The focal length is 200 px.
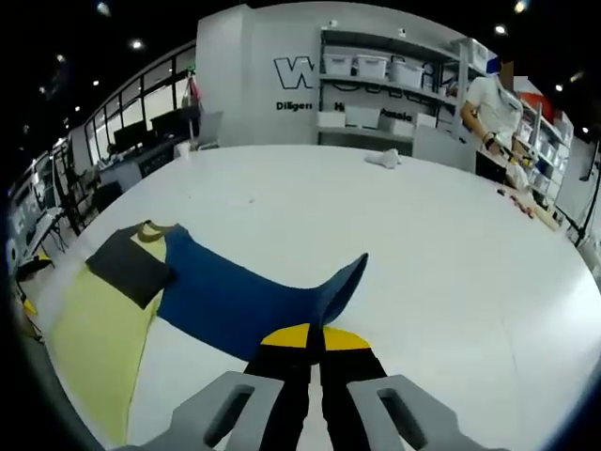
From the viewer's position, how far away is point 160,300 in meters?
0.216

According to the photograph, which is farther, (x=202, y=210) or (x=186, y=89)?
(x=186, y=89)

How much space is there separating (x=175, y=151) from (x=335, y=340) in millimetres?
2628

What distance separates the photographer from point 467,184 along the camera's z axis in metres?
0.645

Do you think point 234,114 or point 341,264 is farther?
point 234,114

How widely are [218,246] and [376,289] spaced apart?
26.9cm

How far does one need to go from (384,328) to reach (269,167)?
59.6 centimetres

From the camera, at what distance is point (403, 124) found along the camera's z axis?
1683 millimetres

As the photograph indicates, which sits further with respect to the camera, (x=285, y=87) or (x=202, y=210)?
(x=285, y=87)

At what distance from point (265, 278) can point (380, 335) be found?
0.566 ft

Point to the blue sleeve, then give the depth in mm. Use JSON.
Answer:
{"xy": [244, 301], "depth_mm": 240}

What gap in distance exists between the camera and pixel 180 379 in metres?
0.145

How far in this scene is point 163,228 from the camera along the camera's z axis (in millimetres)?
357

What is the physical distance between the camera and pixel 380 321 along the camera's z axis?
22.1 cm

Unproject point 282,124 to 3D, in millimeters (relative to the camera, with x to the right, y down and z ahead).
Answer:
(-384, -1428, 2271)

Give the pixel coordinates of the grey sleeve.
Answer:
(131, 263)

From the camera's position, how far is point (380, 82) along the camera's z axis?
1359 millimetres

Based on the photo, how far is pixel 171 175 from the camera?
651 millimetres

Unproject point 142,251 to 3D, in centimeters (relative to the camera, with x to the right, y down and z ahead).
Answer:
(-34.8, 3.3, 29.7)
